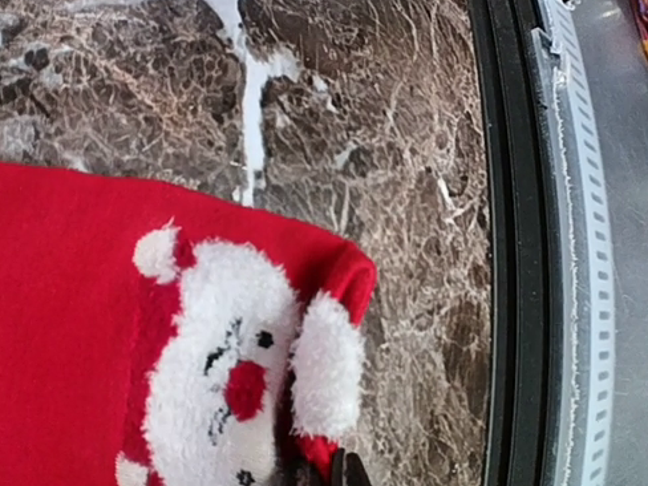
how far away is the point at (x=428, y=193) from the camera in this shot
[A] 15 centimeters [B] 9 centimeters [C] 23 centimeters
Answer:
[A]
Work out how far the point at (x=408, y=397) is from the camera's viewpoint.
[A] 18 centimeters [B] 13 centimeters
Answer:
[B]
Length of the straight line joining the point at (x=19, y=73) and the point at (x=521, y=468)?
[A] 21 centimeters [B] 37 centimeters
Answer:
[A]
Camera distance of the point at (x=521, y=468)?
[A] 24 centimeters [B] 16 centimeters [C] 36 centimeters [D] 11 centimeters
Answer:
[B]
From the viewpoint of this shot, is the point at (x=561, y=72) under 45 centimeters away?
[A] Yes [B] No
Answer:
[A]
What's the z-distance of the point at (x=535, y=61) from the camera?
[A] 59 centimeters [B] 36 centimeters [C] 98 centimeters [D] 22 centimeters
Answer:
[D]
